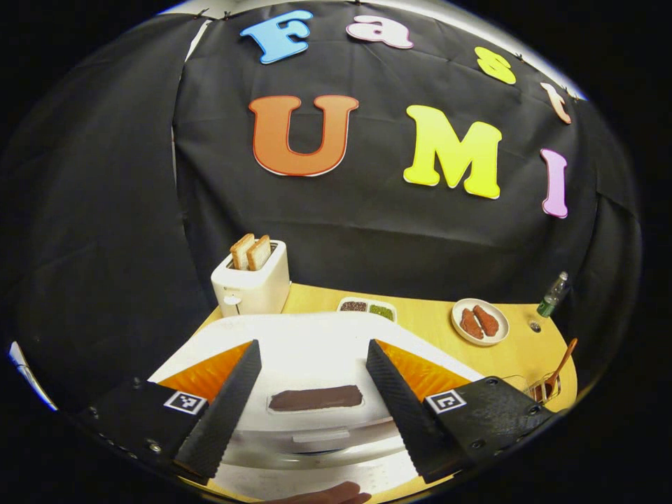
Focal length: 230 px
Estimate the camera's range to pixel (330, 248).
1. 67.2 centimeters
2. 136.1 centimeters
1.
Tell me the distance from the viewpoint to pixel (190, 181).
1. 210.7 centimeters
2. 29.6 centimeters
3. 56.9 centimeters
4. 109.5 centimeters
3.
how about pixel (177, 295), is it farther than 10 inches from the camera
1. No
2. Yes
2.
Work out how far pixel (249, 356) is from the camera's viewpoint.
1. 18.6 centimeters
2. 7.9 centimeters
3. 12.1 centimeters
3.
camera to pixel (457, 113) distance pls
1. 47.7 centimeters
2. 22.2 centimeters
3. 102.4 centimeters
1.
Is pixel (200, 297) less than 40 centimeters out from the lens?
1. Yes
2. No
2.
